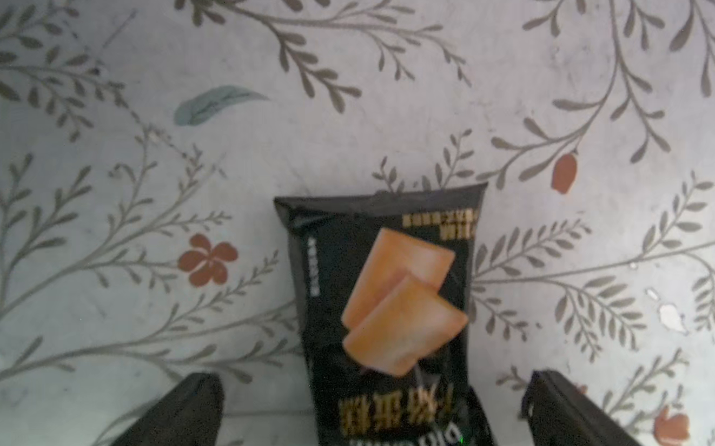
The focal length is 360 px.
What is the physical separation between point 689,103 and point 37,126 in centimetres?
17.8

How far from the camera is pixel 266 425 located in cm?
10.2

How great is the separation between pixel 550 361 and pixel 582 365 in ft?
0.033

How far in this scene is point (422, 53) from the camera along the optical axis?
0.307 feet

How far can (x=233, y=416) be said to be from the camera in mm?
102

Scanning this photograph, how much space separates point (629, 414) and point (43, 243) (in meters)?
0.167

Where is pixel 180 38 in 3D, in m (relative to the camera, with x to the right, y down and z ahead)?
(-0.045, -0.044, 0.092)

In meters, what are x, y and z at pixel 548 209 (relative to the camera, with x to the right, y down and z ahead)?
(0.055, -0.004, 0.100)

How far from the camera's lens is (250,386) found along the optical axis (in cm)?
10.1

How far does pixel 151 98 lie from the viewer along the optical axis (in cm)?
9.4

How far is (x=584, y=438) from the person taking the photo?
76 mm

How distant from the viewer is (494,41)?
0.094 m

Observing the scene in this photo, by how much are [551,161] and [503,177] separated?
1.5cm

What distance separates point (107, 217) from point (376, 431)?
81 mm

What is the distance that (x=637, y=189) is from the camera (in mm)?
100

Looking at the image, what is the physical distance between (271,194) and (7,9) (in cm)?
7.6

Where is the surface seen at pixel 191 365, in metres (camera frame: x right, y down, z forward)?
(-0.042, 0.034, 0.101)

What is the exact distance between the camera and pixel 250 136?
0.312 ft
